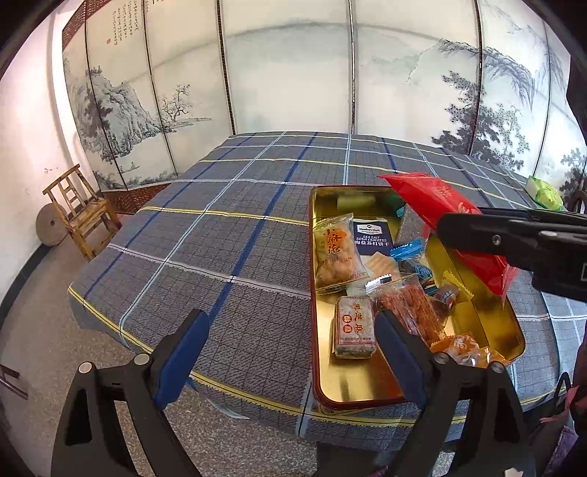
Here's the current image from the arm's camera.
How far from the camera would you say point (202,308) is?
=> 20.3 cm
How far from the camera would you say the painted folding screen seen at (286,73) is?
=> 64.5 cm
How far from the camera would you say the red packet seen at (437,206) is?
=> 10.8 cm
